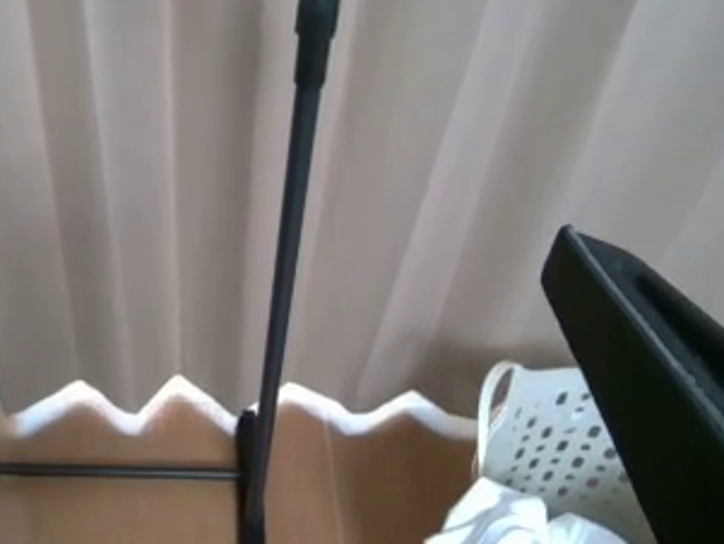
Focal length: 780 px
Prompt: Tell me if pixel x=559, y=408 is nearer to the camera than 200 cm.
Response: Yes

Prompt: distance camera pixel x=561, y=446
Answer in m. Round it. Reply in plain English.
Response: Pixel x=561, y=446 lies at roughly 1.18 m from the camera.

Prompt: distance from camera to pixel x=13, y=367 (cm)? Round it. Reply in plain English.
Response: From the lens, pixel x=13, y=367 is about 114 cm away.

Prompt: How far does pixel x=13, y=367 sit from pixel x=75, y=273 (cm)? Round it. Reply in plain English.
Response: The segment joining pixel x=75, y=273 and pixel x=13, y=367 has a length of 20 cm.

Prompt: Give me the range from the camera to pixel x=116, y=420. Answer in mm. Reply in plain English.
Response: The camera is separated from pixel x=116, y=420 by 1286 mm.

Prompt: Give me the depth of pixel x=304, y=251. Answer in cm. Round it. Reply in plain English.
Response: The camera is separated from pixel x=304, y=251 by 116 cm.

